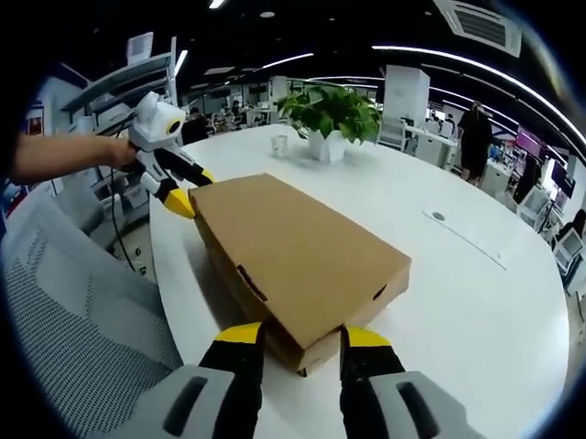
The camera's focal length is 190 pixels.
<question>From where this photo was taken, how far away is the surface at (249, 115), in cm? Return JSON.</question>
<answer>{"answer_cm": 458.6}</answer>
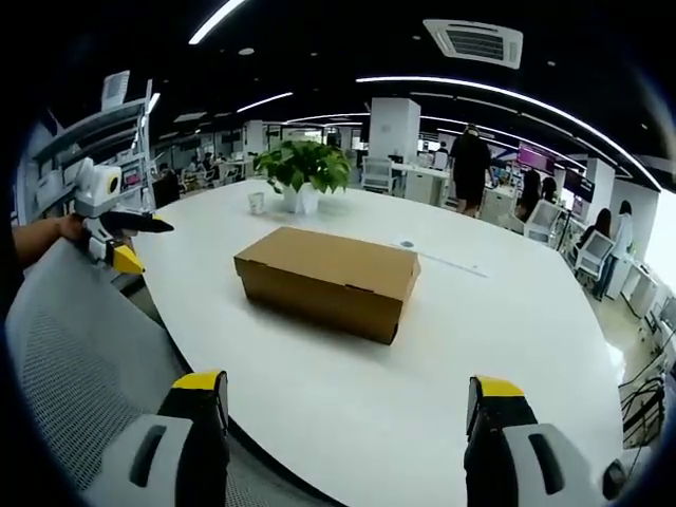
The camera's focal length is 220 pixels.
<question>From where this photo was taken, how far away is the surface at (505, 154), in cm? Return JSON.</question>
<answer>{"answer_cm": 455.1}</answer>
